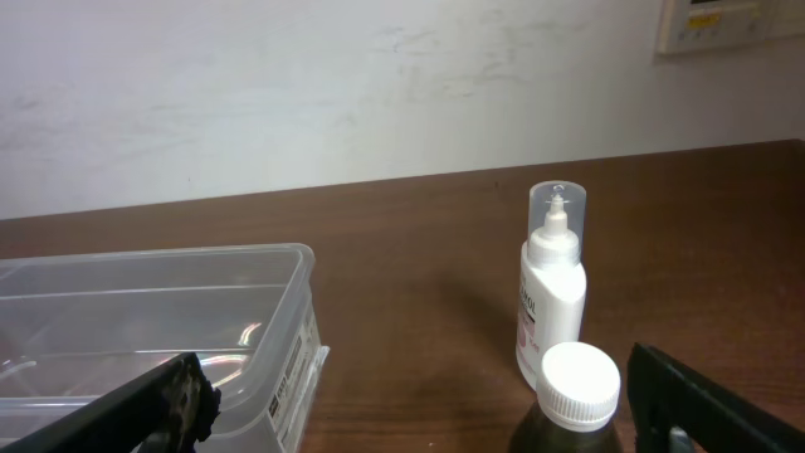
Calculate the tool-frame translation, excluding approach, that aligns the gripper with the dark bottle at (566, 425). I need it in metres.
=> Aligning the claw with the dark bottle at (566, 425) in the gripper's own frame takes 0.064 metres to the right and 0.062 metres down.
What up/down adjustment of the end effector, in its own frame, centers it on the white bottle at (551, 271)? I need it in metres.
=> For the arm to point straight at the white bottle at (551, 271), its up/down shift in the gripper's own frame is 0.047 metres down.
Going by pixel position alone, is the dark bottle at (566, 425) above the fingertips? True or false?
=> False.
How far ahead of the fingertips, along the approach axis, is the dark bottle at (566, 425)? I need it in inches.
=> The forward distance from the fingertips along the gripper's pointing direction to the dark bottle at (566, 425) is 1.5 inches.
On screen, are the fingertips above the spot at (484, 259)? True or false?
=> False.
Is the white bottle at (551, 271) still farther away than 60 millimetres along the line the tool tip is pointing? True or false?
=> True.
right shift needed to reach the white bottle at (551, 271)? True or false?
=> True.
